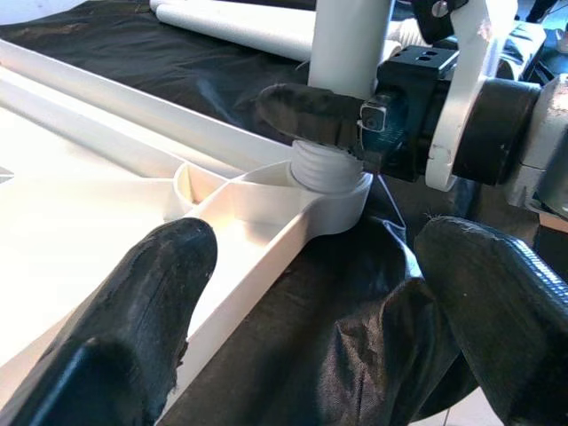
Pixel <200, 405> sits 16.1 centimeters from the camera.
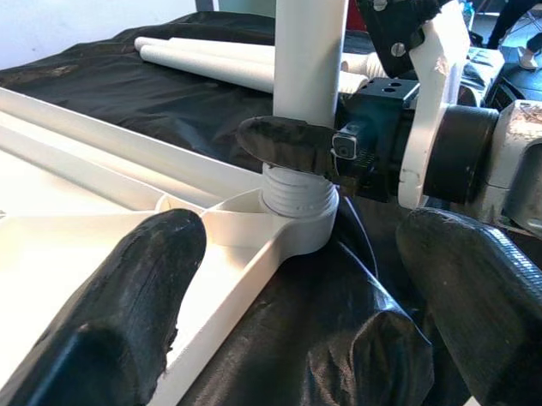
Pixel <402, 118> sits 15.7 centimeters from the camera.
